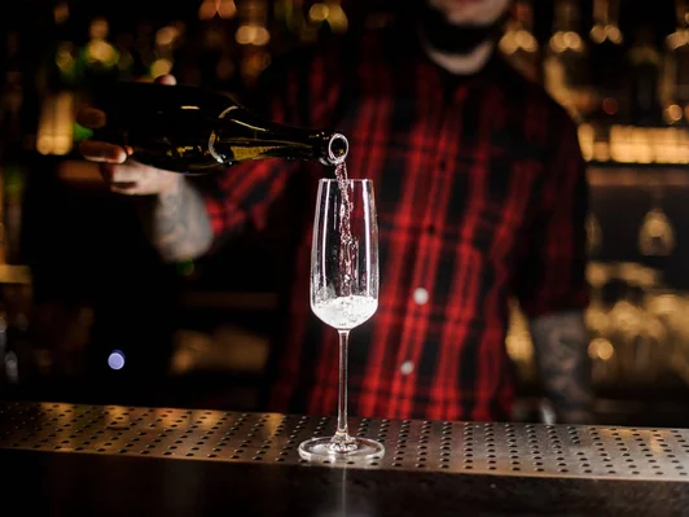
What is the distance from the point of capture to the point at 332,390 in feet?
7.21

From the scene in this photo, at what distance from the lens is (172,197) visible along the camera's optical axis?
204cm

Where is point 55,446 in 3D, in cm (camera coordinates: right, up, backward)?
(-33, -22, -129)

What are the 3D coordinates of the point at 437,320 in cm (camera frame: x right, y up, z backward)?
(18, -12, -224)

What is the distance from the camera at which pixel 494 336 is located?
2.28 m

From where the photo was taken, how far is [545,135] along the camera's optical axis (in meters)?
2.35

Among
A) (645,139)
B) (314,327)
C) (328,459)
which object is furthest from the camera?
(645,139)

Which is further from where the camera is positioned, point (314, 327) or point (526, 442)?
point (314, 327)

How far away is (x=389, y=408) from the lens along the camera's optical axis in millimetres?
2223

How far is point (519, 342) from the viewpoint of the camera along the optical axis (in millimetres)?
3447

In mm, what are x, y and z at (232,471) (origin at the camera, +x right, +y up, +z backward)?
(-119, -226, -1196)

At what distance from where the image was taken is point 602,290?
347cm

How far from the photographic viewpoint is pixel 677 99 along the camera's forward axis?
3.43m

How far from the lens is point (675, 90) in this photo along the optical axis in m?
3.43

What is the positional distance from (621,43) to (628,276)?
2.36 feet

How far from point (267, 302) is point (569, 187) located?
1.39 metres

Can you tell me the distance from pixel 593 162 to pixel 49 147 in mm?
1688

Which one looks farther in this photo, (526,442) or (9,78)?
(9,78)

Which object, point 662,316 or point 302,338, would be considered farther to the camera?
point 662,316

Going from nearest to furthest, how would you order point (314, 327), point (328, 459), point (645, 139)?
point (328, 459) → point (314, 327) → point (645, 139)

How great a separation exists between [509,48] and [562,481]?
243 cm

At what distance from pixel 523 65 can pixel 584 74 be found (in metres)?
0.19

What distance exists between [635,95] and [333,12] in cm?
96
